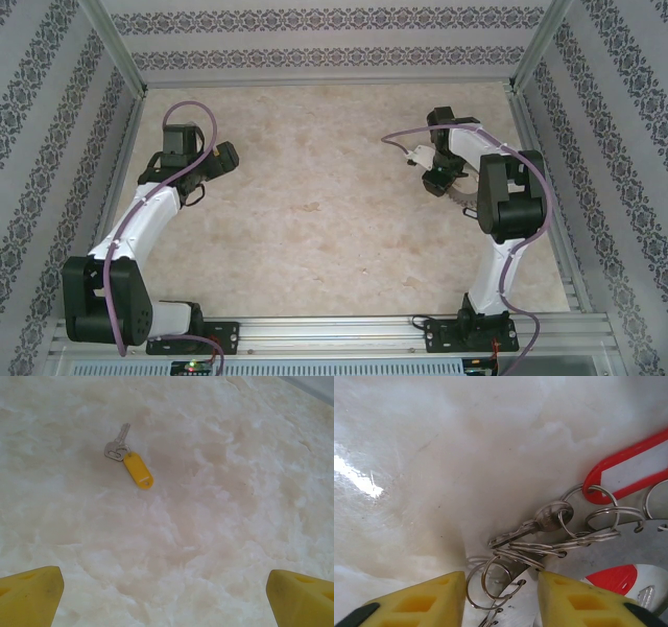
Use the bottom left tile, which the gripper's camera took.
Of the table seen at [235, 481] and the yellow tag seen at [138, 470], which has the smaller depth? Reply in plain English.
The yellow tag is the nearer one.
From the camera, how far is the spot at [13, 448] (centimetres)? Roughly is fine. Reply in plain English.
About 22 centimetres from the camera.
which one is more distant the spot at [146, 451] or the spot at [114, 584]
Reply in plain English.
The spot at [146, 451], it's more distant.
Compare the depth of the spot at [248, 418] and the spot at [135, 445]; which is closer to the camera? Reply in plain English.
The spot at [135, 445] is in front.
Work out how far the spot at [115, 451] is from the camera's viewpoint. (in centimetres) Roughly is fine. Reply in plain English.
About 24 centimetres.
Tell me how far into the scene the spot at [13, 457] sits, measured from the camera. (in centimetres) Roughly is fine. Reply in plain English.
It's about 21 centimetres away.
